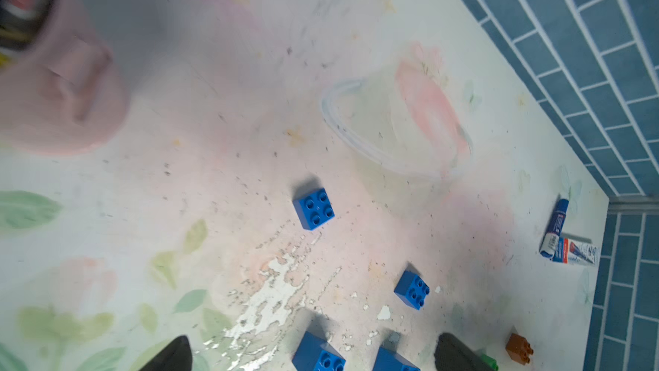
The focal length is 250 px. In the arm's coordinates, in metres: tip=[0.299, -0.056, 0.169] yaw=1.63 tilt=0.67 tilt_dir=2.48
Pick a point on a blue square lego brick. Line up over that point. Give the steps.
Blue square lego brick: pixel (312, 207)
Going straight down, the gripper lands at: (235, 256)
Gap right in the picture ≈ 0.070 m
Gap up in the picture ≈ 0.043 m
Picture right, in the arm's axes = (cos(yaw), sin(yaw)) = (cos(1.63), sin(1.63)) = (-0.059, 0.998)
Picture up, in the arm's axes = (-sin(yaw), cos(yaw)) = (-0.998, -0.059)
Move = gap right × picture right + gap up × picture up = 0.070 × (-0.059, 0.998) + 0.043 × (-0.998, -0.059) = (-0.047, 0.067) m
New position = tip + move = (0.299, -0.056) + (-0.047, 0.067) = (0.252, 0.011) m
Distance to move = √((-0.047)² + 0.067²) = 0.082 m
Lined up already (within 0.02 m)? 0.082 ≥ 0.02, so no
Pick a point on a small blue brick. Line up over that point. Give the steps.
Small blue brick: pixel (317, 362)
Going straight down, the gripper lands at: (235, 256)
Gap right in the picture ≈ 0.068 m
Gap up in the picture ≈ -0.092 m
Picture right, in the arm's axes = (cos(yaw), sin(yaw)) = (cos(1.63), sin(1.63)) = (-0.059, 0.998)
Picture up, in the arm's axes = (-sin(yaw), cos(yaw)) = (-0.998, -0.059)
Move = gap right × picture right + gap up × picture up = 0.068 × (-0.059, 0.998) + (-0.092) × (-0.998, -0.059) = (0.088, 0.073) m
New position = tip + move = (0.299, -0.056) + (0.088, 0.073) = (0.387, 0.017) m
Distance to move = √(0.088² + 0.073²) = 0.114 m
Lined up already (within 0.02 m)? 0.114 ≥ 0.02, so no
